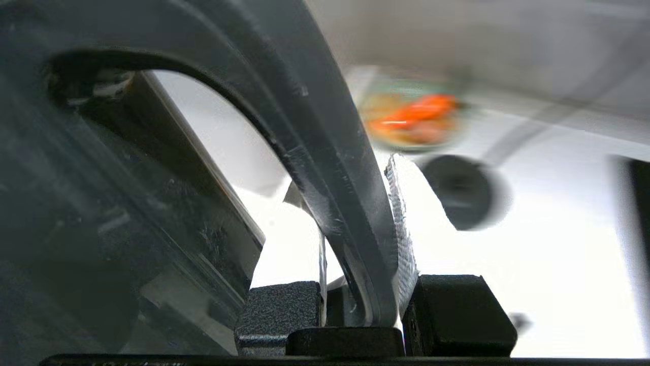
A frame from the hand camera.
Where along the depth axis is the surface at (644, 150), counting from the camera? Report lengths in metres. 0.47
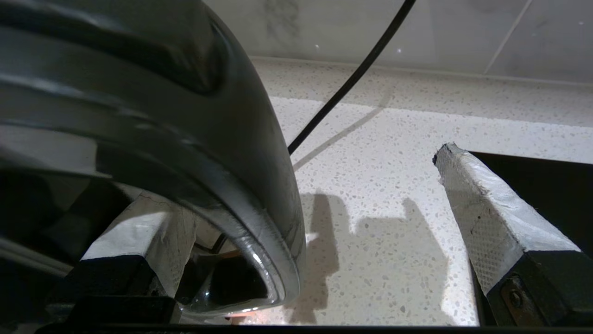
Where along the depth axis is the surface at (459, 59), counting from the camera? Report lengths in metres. 0.30
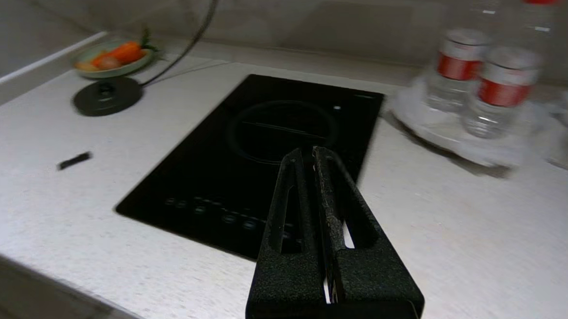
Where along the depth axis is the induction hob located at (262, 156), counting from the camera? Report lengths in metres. 0.51
